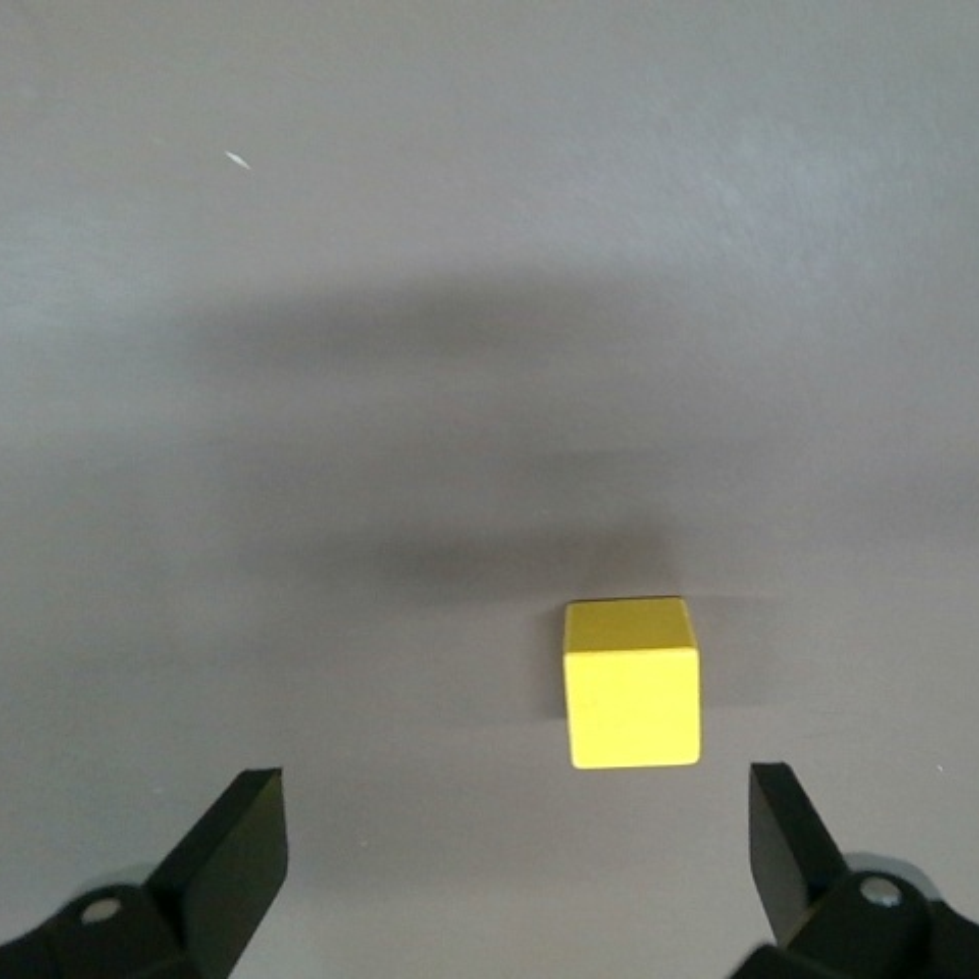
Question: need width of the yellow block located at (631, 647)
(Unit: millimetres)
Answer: It's about 48 millimetres across.

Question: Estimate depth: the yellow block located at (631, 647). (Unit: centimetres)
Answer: About 28.7 centimetres.

